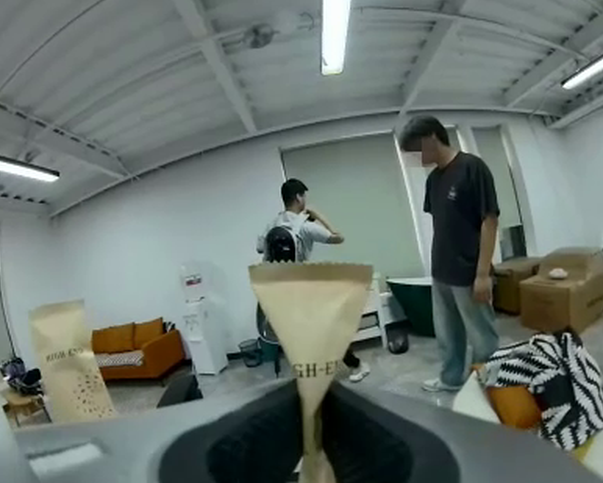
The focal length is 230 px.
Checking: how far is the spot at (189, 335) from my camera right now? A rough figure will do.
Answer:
2.5 metres
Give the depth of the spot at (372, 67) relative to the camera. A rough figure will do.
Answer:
2.2 metres
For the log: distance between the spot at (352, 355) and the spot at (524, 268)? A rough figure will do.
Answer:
2.1 metres
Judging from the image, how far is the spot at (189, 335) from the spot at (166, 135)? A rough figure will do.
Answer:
2.5 metres
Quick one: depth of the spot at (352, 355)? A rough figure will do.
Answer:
1.8 metres
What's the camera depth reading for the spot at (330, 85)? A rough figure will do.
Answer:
2.4 metres
